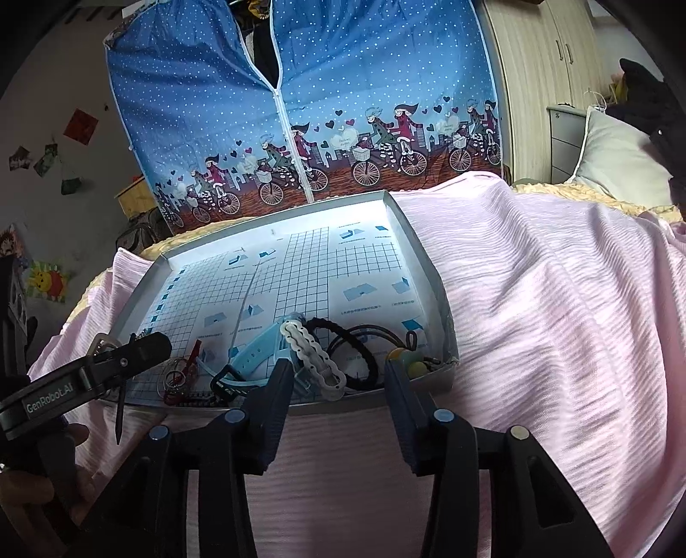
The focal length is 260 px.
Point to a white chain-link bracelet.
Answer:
[313, 356]

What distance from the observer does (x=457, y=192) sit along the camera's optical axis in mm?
316

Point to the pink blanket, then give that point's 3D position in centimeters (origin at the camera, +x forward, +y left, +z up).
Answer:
(536, 300), at (15.5, -14.5, -0.1)

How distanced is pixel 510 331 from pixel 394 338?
8.6 centimetres

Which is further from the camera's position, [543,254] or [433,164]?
[433,164]

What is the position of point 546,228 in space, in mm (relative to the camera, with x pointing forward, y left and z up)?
(218, -231, 79)

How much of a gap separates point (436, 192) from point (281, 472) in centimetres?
36.7

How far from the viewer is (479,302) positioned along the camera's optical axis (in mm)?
182

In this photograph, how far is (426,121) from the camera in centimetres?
69.5

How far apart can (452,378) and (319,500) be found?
9.9 centimetres

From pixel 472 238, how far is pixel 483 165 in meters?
0.83

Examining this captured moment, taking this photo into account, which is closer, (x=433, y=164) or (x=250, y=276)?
(x=250, y=276)

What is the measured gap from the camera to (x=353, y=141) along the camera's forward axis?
2.531ft

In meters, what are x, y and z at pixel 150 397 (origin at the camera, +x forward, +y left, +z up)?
(0.188, 0.177, -0.092)

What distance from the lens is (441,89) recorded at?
0.61m

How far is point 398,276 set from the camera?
231 mm

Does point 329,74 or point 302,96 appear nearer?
point 329,74

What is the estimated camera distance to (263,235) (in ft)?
1.09

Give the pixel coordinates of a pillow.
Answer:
(617,163)

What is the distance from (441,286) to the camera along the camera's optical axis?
0.16m
